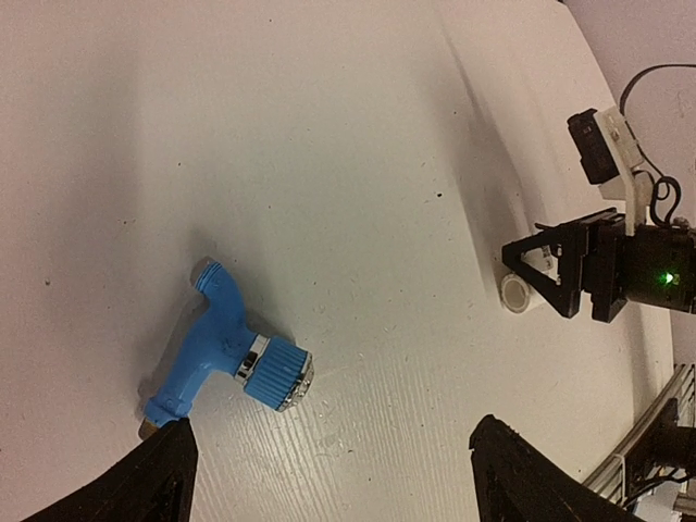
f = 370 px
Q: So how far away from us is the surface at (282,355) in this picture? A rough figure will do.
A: 19 cm.
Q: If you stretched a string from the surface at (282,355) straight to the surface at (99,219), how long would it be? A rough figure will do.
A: 14 cm.
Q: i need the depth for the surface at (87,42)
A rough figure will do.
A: 20 cm.
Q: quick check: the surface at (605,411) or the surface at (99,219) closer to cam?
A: The surface at (99,219).
